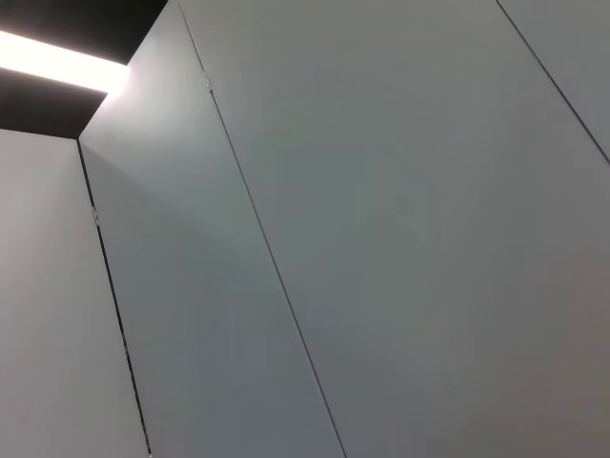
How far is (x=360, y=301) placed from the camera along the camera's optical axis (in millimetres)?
661

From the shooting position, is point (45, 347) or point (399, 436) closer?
point (399, 436)

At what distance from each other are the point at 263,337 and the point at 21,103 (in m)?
1.923

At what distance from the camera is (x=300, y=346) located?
72.4 cm

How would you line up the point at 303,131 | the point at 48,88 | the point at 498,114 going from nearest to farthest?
the point at 498,114
the point at 303,131
the point at 48,88

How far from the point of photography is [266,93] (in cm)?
77.4

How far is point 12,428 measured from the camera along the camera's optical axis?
0.842m

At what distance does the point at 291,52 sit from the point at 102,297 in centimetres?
57.6

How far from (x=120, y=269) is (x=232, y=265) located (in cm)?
31.8

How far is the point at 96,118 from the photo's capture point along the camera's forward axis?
44.46 inches

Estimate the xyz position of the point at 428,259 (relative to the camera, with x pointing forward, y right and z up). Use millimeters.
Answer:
(599, 121, -30)

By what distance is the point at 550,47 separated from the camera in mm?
513

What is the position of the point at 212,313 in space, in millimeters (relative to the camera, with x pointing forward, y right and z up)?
(854, -147, -123)

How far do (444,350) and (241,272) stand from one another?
329 millimetres

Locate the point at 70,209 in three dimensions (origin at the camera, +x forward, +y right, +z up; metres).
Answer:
(1.093, -0.453, 0.040)

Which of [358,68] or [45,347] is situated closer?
[358,68]

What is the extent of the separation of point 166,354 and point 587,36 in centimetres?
73.6

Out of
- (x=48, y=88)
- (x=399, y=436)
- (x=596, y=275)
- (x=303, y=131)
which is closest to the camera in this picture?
(x=596, y=275)

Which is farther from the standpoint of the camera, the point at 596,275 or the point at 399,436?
the point at 399,436

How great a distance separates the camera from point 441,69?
59.0 centimetres

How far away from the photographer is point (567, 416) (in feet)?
1.642

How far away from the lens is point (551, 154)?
514mm

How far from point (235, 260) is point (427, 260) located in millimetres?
316
